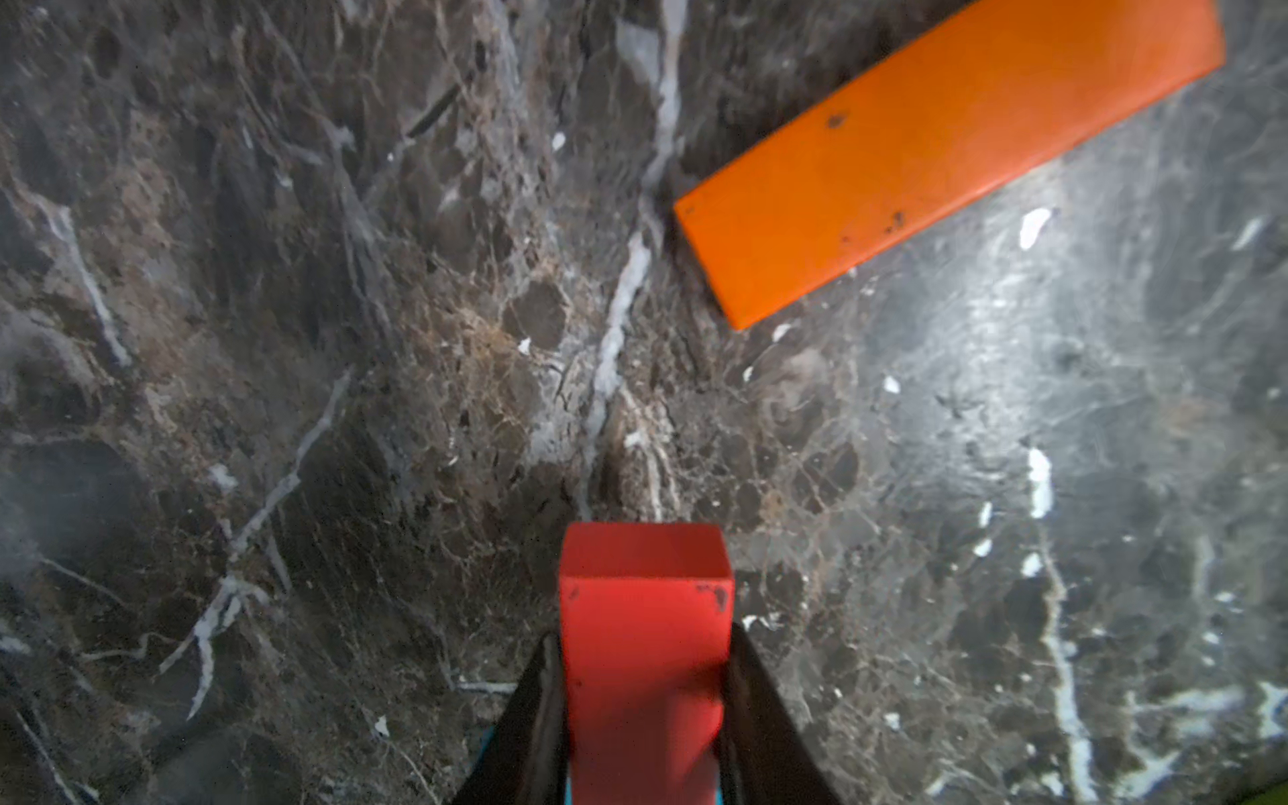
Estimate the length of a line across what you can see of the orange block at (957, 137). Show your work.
Real span ≈ 2.9 cm
Opposite edges: (907, 45), (988, 192)
Span in pixels = √((988 - 907)² + (192 - 45)²) = 168 px
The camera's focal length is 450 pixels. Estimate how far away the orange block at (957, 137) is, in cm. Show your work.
Depth = focal length × real span / span in pixels = 450 × 2.9 / 168 = 7.8 cm
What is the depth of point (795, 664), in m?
0.136
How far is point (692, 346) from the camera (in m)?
0.113
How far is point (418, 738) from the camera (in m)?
0.166
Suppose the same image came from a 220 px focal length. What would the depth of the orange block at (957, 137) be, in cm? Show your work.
Depth = focal length × real span / span in pixels = 220 × 2.9 / 168 = 3.8 cm
